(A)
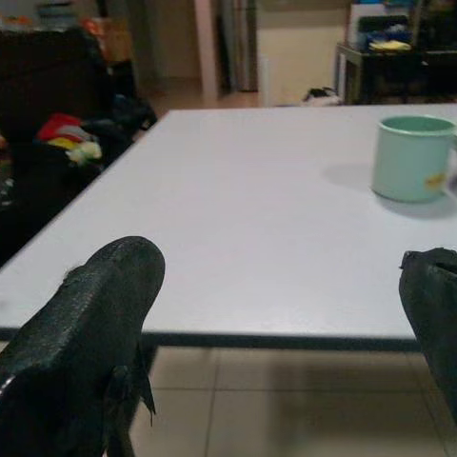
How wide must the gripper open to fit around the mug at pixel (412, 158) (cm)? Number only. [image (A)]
7.5
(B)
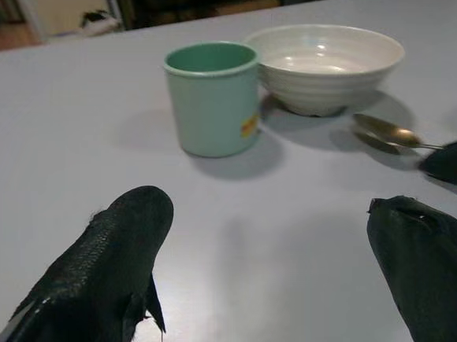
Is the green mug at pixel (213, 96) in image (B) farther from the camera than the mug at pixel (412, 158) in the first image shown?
Nope
